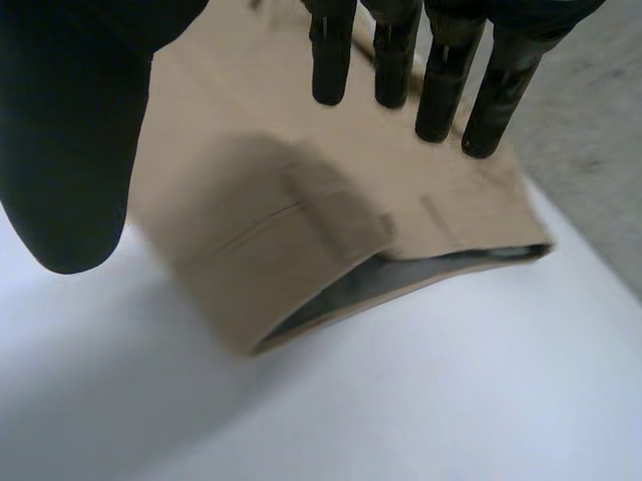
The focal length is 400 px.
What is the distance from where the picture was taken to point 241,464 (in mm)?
146

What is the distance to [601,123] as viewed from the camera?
1.789ft

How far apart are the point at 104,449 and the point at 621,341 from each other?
54.5cm

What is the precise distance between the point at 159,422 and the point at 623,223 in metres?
0.64

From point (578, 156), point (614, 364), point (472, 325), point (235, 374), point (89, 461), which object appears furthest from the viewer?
point (578, 156)

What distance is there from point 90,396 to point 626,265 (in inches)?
26.29

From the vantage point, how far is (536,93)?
1.937 feet

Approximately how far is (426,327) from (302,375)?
0.10 meters

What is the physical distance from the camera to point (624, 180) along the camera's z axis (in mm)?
541

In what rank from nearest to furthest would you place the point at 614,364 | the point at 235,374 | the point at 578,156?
1. the point at 235,374
2. the point at 614,364
3. the point at 578,156

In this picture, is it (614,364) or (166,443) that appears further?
(614,364)

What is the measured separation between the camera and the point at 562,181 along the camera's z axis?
23.22 inches

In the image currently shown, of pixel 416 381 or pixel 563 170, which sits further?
pixel 563 170

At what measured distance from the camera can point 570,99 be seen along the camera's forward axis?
0.56 meters

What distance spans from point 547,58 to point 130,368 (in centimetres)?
66.4

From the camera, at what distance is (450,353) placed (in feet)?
0.79

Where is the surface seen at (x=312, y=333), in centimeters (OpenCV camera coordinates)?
(-0.2, 4.8, 19.9)

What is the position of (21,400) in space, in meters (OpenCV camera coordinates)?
(-0.098, 0.054, 0.129)

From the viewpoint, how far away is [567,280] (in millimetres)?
470

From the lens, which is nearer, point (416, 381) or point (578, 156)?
point (416, 381)

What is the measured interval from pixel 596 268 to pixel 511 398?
0.40m

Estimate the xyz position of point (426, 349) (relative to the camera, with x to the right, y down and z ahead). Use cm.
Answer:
(6.4, 6.6, 23.2)

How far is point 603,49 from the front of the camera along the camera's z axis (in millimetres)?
529
